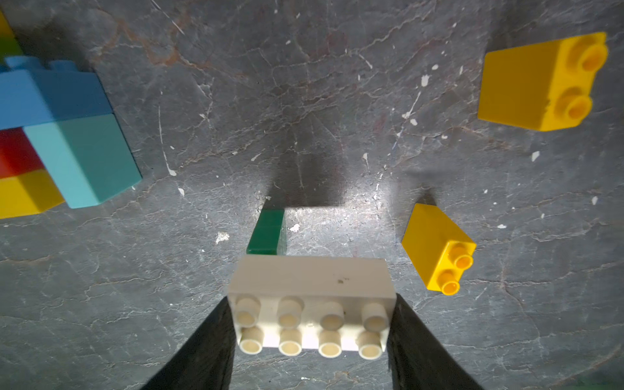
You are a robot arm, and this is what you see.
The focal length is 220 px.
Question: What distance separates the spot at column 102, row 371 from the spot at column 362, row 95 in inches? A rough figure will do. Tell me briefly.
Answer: approx 13 in

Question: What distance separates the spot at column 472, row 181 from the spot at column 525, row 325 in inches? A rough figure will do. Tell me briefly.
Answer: approx 6 in

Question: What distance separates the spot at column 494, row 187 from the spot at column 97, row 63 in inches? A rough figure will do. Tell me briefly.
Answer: approx 9 in

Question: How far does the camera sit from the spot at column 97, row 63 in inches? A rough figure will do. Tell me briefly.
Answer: Depth: 4 in.

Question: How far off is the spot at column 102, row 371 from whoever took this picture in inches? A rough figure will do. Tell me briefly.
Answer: Estimated at 8 in.

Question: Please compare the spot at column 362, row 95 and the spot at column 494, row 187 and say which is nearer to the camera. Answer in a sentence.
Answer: The nearer one is the spot at column 362, row 95.

